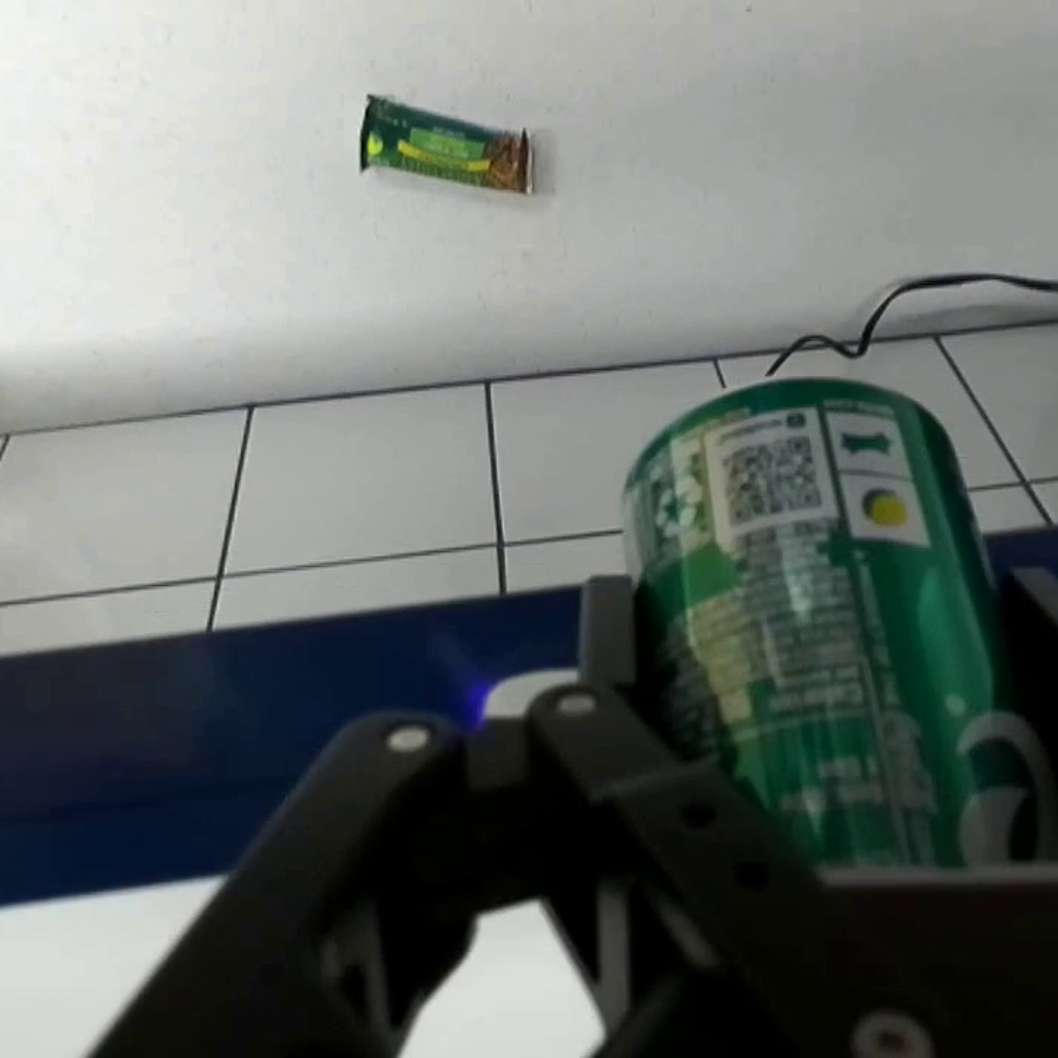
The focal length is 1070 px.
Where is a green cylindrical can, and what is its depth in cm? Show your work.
Position in the image: (807, 560)
Endpoints: (656, 697), (995, 594)
Span in the image = sqrt((995 - 656)**2 + (697 - 594)**2) = 354 px
Physical span ~ 4.9 cm
Depth = focal length * physical span / span in the image = 1070 * 4.9 / 354 = 14.8 cm
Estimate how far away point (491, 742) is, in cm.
12.2
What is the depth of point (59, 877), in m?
0.233
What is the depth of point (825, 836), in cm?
12.5
